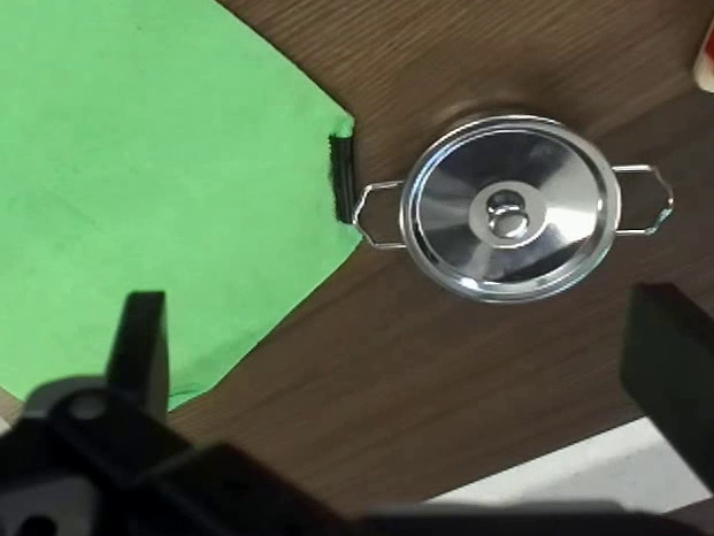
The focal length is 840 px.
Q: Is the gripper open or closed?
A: The gripper is open.
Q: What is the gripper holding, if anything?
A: Nothing.
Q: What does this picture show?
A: A small shiny metal pot with its lid on sits on a dark wood-grain surface beside a bright green cloth, with dark gripper parts at the edges of the view.
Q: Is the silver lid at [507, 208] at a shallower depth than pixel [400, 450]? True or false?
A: True
